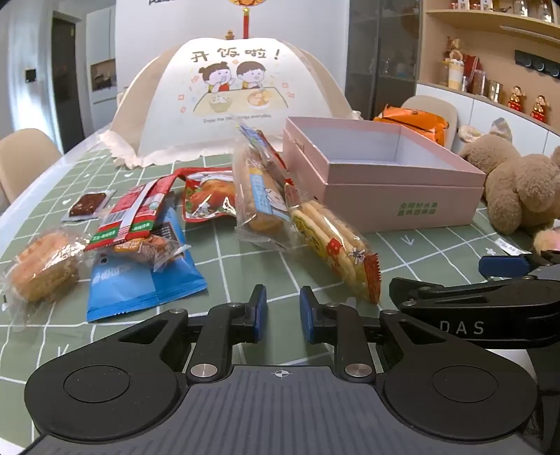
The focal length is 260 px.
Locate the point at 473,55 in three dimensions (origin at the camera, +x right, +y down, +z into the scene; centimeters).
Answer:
(110.1, -100.1, 92.5)

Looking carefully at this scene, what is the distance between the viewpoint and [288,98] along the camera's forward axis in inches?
17.20

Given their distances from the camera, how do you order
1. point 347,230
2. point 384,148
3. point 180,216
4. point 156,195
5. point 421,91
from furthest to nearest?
point 421,91, point 384,148, point 180,216, point 156,195, point 347,230

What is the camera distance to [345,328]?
0.083m

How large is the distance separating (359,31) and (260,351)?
2.196 m

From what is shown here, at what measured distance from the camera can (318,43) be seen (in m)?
1.694

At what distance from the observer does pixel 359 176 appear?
0.642 ft

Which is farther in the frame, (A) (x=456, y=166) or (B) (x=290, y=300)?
(A) (x=456, y=166)

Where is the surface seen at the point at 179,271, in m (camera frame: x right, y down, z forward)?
(-0.072, 0.028, 0.174)

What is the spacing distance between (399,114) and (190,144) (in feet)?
1.256

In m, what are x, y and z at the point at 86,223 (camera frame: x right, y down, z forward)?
(-0.221, -0.009, 0.237)

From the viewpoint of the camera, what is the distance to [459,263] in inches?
7.89

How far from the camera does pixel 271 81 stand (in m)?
0.431

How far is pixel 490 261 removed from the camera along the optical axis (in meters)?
0.172

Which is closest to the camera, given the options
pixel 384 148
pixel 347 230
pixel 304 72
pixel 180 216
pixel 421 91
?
pixel 347 230

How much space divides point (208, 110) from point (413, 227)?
372 mm

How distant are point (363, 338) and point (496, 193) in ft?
1.015

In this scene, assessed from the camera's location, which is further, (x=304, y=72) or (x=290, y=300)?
(x=304, y=72)

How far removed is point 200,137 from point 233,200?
0.241m

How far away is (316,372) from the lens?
0.197ft

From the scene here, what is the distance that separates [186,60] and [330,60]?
1.857m

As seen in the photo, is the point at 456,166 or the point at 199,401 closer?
the point at 199,401

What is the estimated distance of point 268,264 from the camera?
0.652 ft
